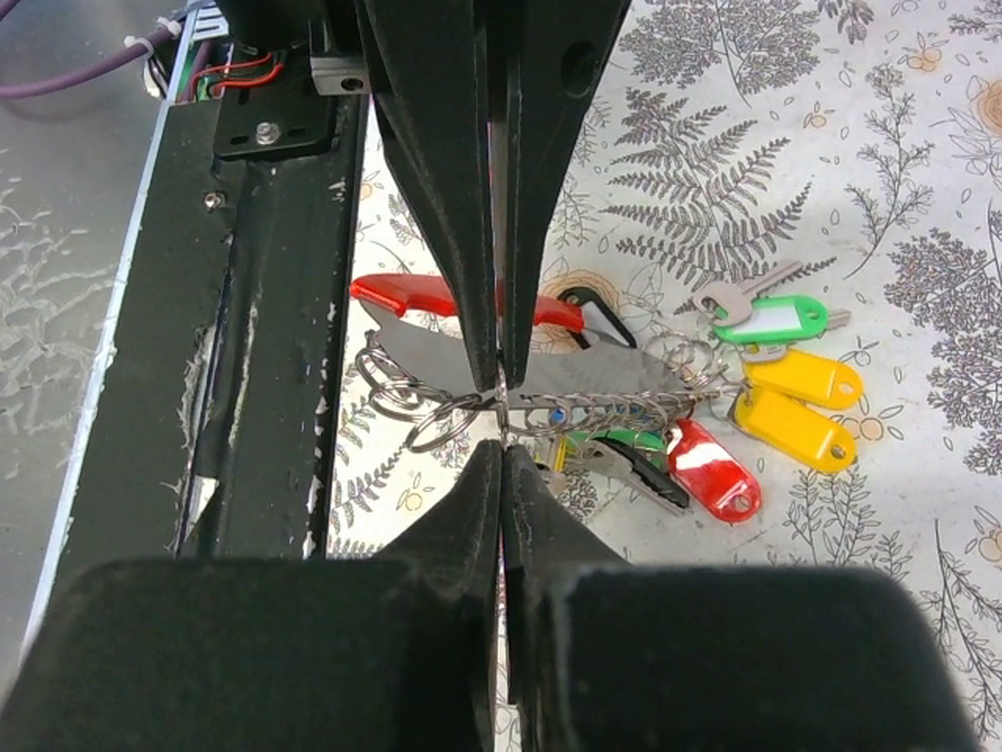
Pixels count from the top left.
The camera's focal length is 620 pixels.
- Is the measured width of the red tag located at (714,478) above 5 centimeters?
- no
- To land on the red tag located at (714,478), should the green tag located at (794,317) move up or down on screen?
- down
